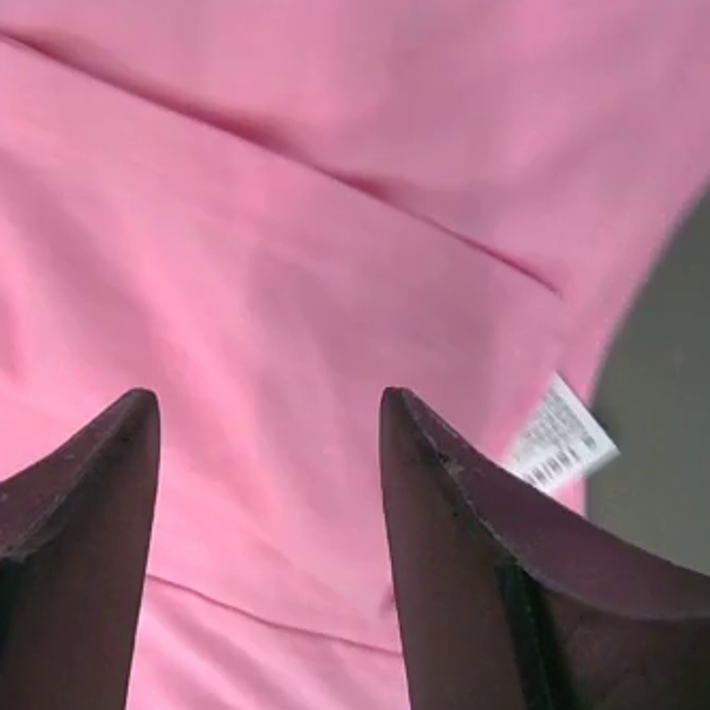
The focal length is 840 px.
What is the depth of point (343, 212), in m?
0.188
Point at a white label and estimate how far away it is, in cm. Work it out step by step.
Position in the image: (561, 433)
Edge pixels: (529, 421), (601, 467)
Size in the image = √((601 - 529)² + (467 - 421)²) = 85 px
Actual size ≈ 2.1 cm
Distance from the camera = focal length · actual size / size in the image = 840 · 2.1 / 85 = 20.8 cm
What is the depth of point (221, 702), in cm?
23.8
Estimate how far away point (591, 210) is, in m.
0.166
